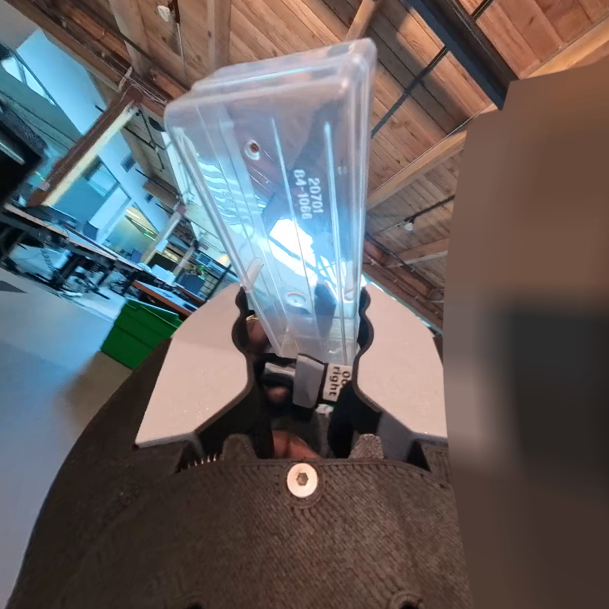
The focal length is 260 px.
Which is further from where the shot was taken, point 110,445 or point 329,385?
point 329,385

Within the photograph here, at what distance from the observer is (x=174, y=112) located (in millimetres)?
67

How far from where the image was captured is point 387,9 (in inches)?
77.09

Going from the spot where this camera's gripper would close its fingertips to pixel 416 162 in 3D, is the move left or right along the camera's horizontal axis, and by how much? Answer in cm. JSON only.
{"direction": "right", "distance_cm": 125.2}

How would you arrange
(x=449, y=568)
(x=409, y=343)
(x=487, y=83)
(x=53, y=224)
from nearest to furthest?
(x=449, y=568)
(x=409, y=343)
(x=487, y=83)
(x=53, y=224)

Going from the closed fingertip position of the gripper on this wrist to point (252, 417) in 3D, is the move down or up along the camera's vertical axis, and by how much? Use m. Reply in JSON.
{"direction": "down", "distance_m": 0.043}

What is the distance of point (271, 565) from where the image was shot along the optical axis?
4.0 centimetres

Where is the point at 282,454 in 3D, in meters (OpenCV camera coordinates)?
(-0.016, 0.111, 0.189)

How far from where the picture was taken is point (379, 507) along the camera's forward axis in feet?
0.15

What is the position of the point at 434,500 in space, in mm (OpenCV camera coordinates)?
(24, 36, 47)

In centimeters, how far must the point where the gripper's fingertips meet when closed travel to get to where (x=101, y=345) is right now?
48.5

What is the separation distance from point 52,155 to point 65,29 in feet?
6.27

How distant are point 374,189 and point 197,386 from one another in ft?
13.57

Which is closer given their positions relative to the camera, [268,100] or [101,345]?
[268,100]

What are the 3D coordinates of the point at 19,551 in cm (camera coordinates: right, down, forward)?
(-15.7, 13.6, 14.0)

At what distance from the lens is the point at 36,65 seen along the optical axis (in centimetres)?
370.4

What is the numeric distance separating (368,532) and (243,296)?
0.309 ft

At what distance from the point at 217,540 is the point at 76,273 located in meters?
5.13

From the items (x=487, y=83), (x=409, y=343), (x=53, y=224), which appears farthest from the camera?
(x=53, y=224)

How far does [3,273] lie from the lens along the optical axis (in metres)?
0.56

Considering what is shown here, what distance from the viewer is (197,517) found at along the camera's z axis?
0.04 m

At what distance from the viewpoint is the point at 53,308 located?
532mm

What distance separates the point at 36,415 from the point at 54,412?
0.053ft

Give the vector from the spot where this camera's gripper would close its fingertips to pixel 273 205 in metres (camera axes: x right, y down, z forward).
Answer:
(-0.009, -0.022, -0.061)

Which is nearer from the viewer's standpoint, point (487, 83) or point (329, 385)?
point (329, 385)

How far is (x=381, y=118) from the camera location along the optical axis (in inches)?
106.77

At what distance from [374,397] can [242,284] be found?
7.5 centimetres
